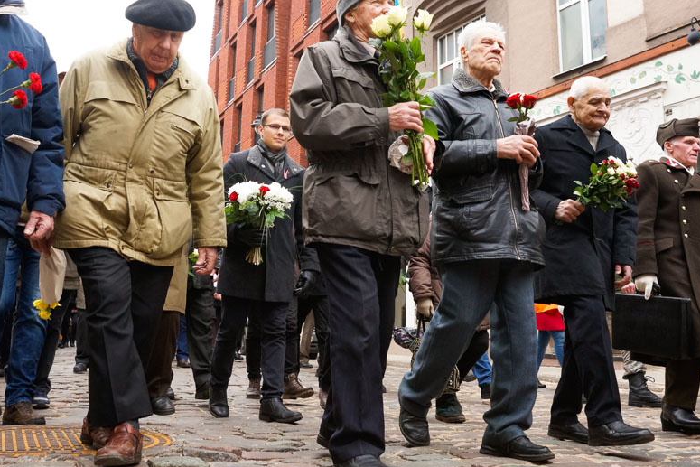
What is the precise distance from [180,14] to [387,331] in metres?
1.79

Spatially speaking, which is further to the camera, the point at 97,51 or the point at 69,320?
the point at 69,320

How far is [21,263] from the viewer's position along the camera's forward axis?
5226 millimetres

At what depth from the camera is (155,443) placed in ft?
13.3

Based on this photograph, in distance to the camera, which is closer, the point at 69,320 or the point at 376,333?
the point at 376,333

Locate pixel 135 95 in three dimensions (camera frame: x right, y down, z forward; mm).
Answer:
(-1023, -657, 3628)

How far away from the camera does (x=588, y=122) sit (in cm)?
525

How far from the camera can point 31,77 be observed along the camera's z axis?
3049 mm

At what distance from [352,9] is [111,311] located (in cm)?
198

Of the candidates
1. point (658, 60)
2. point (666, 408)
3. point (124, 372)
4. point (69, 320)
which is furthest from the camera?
point (69, 320)

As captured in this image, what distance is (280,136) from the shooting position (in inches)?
263

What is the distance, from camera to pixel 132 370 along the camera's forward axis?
11.0 feet

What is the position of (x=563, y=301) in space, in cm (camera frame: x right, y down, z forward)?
(128, 40, 485)

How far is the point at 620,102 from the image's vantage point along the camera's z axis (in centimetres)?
1312

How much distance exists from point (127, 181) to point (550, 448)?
9.01 ft

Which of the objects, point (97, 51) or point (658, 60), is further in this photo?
point (658, 60)

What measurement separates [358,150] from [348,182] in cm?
17

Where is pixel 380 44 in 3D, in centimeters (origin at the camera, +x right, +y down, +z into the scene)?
(15, -92, 379)

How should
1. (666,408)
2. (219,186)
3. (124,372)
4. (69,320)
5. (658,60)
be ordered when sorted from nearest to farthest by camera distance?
(124,372) → (219,186) → (666,408) → (658,60) → (69,320)

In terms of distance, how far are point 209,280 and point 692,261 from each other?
446 centimetres

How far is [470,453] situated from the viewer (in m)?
4.19

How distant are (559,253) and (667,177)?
1.43 metres

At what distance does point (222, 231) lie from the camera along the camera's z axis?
13.0 feet
